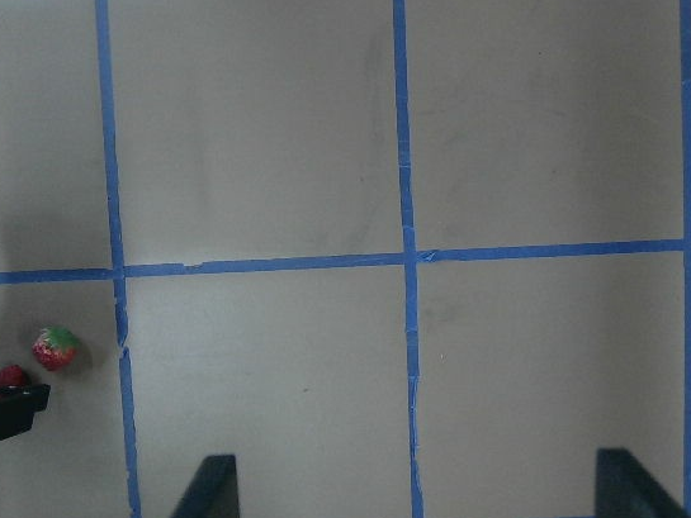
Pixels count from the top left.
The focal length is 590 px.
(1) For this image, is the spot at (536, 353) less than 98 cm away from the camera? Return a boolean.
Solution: True
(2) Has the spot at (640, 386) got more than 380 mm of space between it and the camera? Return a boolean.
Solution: True
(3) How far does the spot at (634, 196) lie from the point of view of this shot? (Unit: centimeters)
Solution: 48.2
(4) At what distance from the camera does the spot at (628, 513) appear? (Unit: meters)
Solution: 0.126
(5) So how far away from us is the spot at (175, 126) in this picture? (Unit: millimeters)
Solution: 487
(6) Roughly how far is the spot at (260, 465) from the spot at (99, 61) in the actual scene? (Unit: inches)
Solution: 14.2
